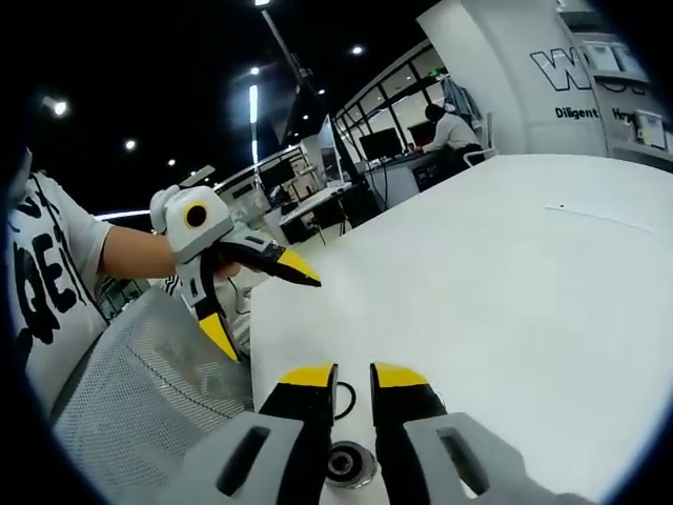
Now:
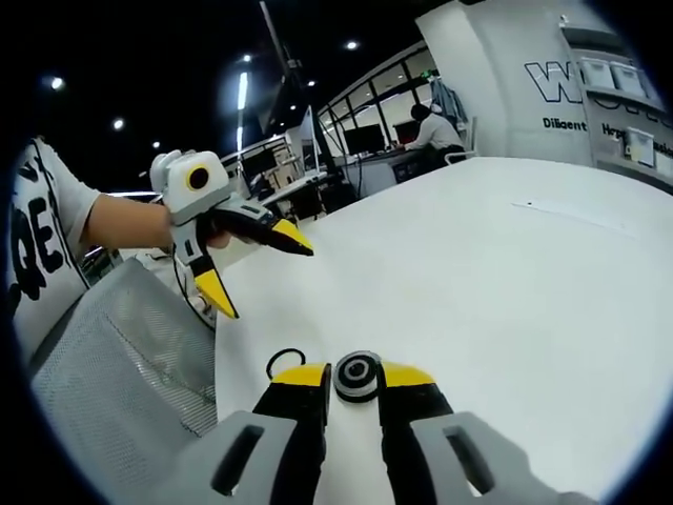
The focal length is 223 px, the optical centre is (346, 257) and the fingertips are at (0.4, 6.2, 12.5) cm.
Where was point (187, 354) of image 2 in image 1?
[219, 381]
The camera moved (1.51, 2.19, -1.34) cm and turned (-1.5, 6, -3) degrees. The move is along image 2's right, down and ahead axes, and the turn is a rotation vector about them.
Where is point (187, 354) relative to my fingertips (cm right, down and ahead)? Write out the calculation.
In image 1: (219, 381)
Lens distortion: too large to triangulate
Depth by eye ≈ 22.7 cm
Right of the camera ≈ -21.8 cm
Down from the camera ≈ 13.3 cm
From the fingertips = (right, down, depth) - fingertips = (-21.8, 13.3, 22.7) - (0.4, 6.2, 12.5) = (-22.2, 7.1, 10.2) cm
Between the fingers? no
